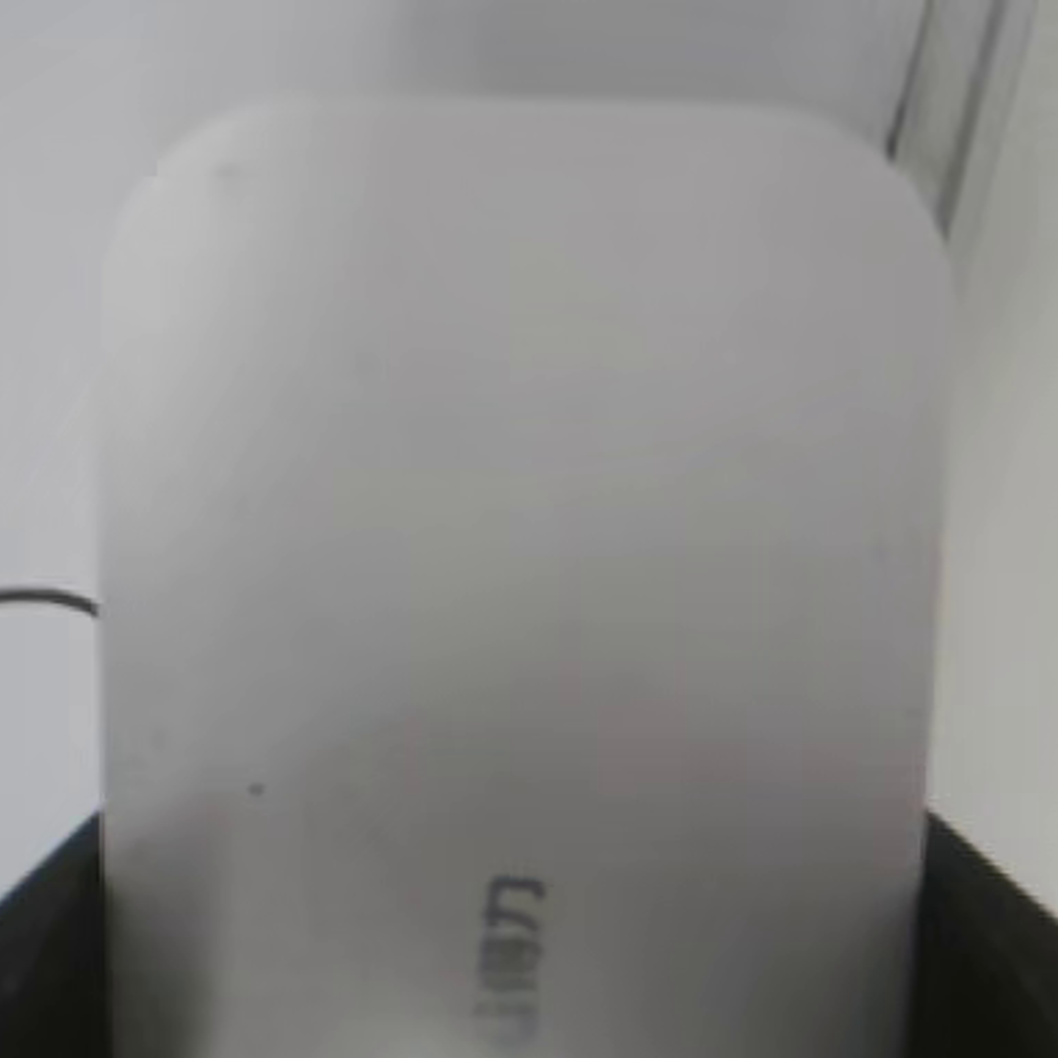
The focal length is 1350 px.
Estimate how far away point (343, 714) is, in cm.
9.5
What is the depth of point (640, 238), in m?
0.09
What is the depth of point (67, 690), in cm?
24.3
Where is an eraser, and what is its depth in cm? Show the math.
Location: (513, 635)
Endpoints: (106, 710), (929, 710)
Apparent size = 929 - 106 = 823 px
Physical size ≈ 5.9 cm
Depth = focal length × physical size / apparent size = 1350 × 5.9 / 823 = 9.7 cm
